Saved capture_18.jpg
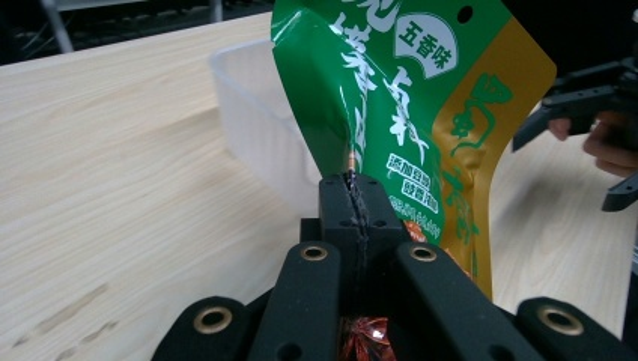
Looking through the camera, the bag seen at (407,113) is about 6.4in away.
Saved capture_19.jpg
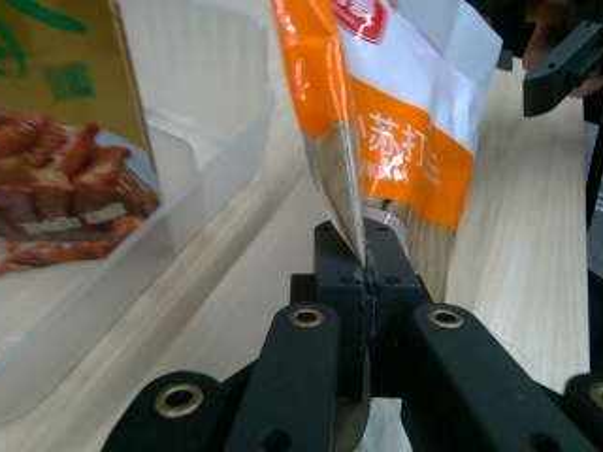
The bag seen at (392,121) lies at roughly 5.0in from the camera.
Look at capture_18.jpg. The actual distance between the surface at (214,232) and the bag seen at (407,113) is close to 6.8in.
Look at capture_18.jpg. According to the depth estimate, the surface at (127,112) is 13.2in from the camera.
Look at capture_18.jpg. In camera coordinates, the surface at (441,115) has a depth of 6.7in.
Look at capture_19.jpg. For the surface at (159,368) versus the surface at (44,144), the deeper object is the surface at (159,368).
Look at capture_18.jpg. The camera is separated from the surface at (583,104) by 10.4in.
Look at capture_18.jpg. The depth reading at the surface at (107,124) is 12.5in.
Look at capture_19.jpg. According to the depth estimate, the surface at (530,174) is 12.4in from the camera.
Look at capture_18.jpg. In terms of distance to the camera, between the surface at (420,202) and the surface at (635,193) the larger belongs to the surface at (635,193).
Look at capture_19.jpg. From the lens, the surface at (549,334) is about 8.8in away.
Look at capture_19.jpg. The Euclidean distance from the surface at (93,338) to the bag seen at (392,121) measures 6.5in.
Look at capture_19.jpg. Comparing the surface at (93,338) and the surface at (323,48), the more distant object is the surface at (93,338).
